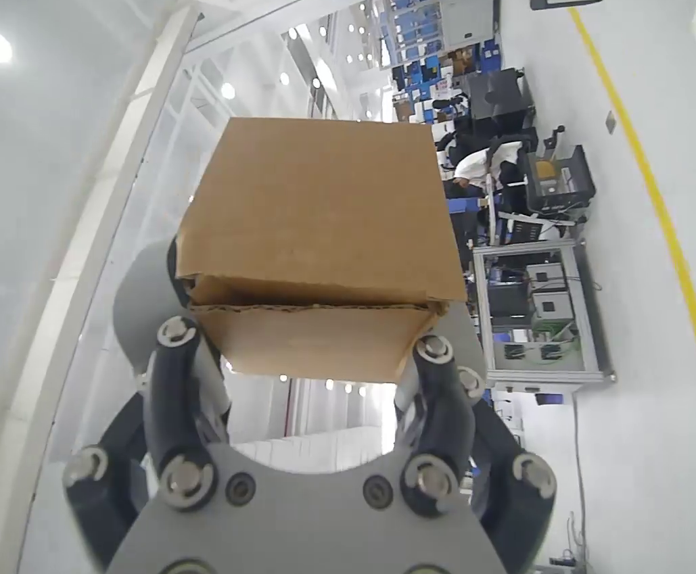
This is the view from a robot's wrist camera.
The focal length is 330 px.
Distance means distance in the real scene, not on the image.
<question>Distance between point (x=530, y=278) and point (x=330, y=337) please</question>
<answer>11.2 feet</answer>
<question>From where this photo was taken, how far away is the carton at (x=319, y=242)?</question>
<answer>0.3 feet</answer>
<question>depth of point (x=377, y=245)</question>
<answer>0.3 feet</answer>
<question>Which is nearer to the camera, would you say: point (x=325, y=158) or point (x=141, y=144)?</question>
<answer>point (x=325, y=158)</answer>
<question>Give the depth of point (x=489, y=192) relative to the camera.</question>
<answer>9.9 feet</answer>
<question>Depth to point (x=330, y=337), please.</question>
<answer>0.3 feet</answer>
